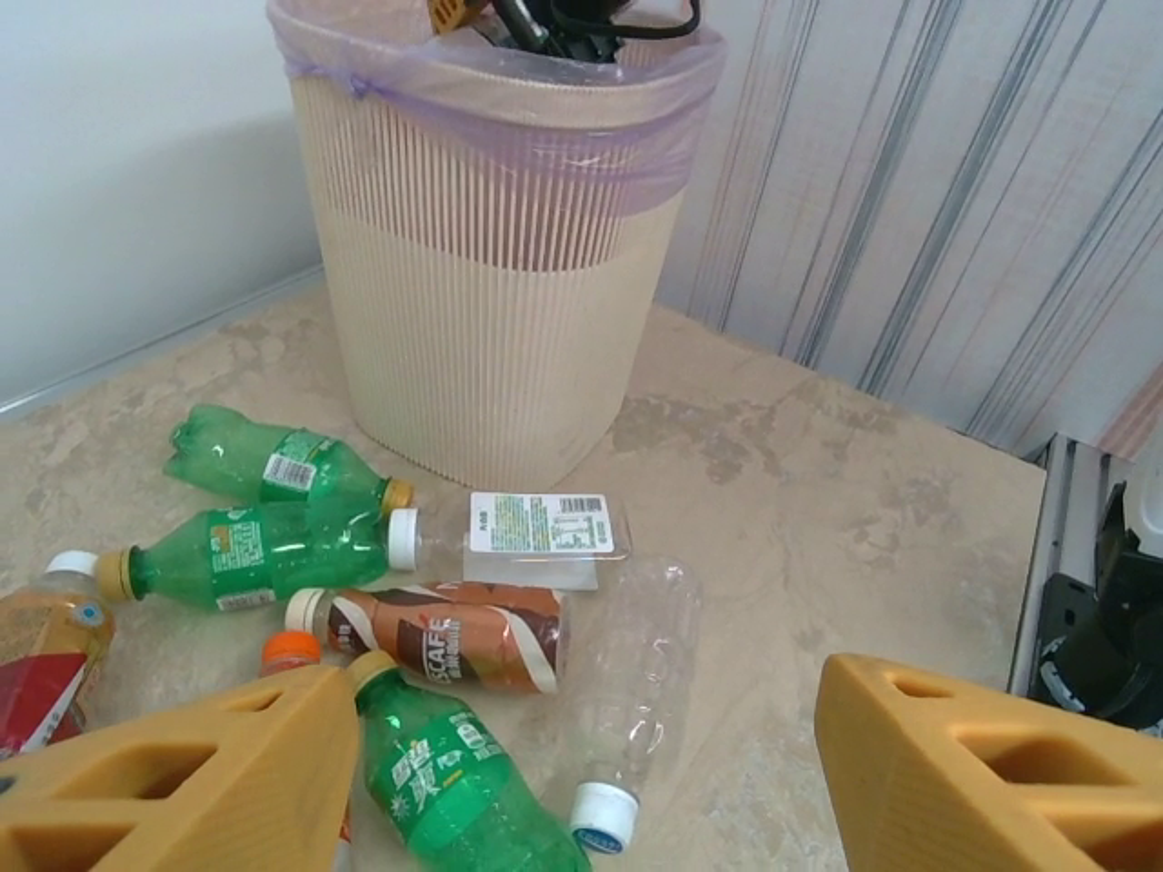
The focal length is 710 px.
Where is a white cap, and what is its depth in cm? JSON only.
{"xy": [604, 816], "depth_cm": 33.1}
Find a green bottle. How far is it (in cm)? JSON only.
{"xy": [449, 789], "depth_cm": 31.8}
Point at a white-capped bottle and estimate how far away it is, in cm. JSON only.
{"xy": [627, 694], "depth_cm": 36.6}
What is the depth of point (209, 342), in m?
0.65
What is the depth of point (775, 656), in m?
0.46
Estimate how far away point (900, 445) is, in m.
0.65
